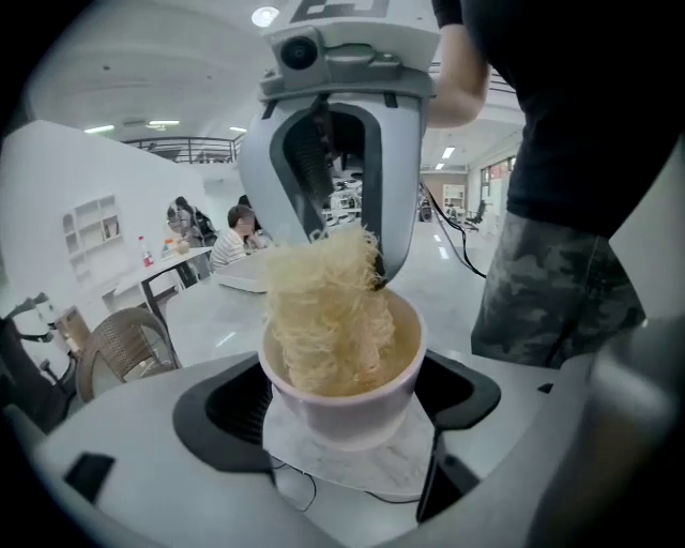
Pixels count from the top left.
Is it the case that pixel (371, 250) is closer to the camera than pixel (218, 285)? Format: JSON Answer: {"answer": true}
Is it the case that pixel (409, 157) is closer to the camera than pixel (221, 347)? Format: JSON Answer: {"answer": true}
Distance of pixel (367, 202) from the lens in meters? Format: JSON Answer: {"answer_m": 0.071}
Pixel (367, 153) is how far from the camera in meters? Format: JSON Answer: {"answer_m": 0.070}
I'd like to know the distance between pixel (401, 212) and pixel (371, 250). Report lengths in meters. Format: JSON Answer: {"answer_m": 0.024}
